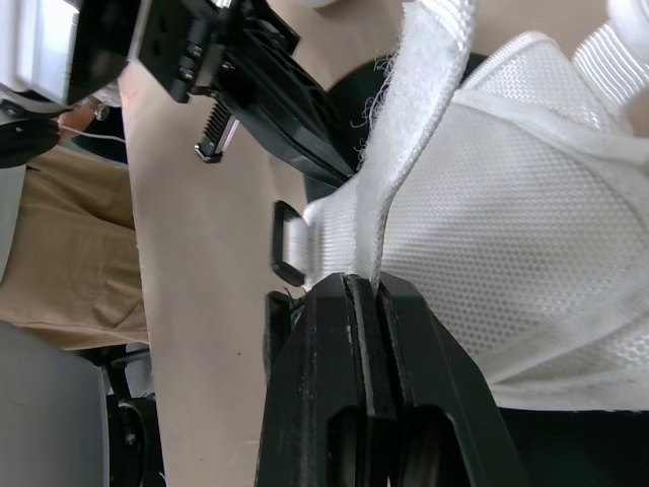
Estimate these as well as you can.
Estimate how far from the lens pixel (x=242, y=54) is.
(A) 3in
(B) 11in
(C) 6in
(D) 2in
C
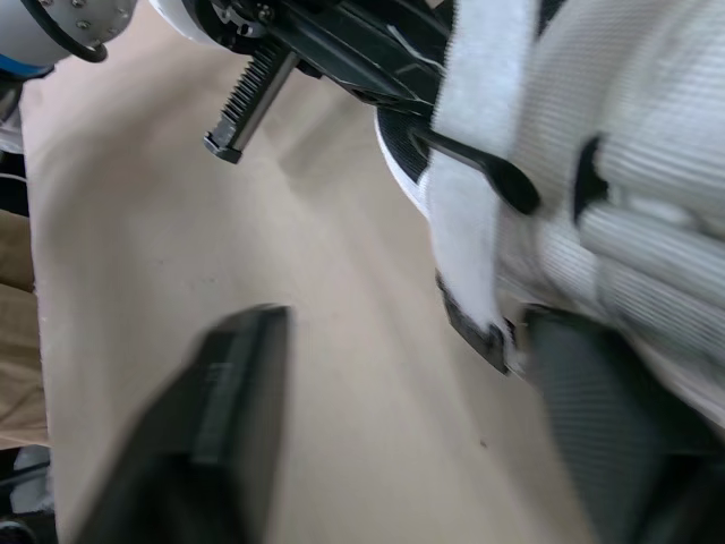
Estimate how far from the lens pixel (x=596, y=309) is.
(A) 6in
(B) 4in
(C) 2in
(D) 3in
D
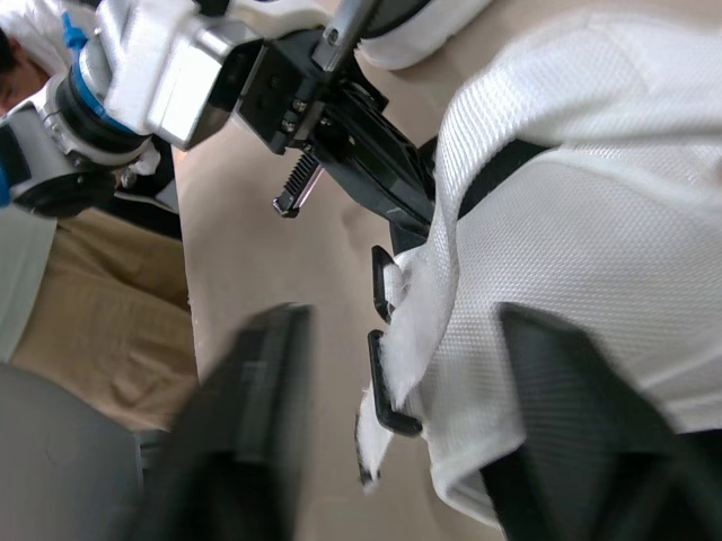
Estimate how far from the lens pixel (x=651, y=233) is.
(A) 4in
(B) 2in
(C) 6in
A
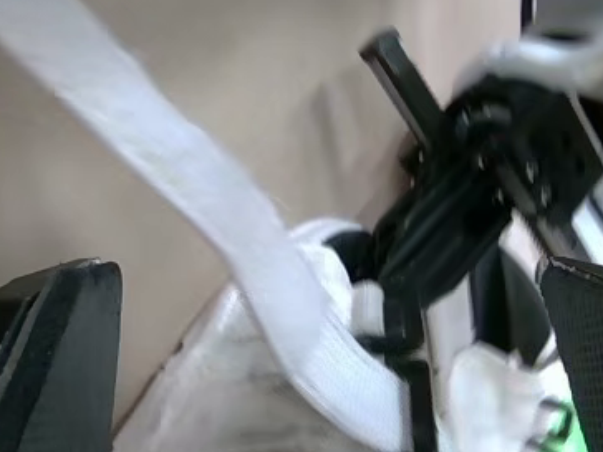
Estimate how far from the lens pixel (x=572, y=106) is.
(A) 14in
(B) 23in
(C) 5in
(D) 8in
D
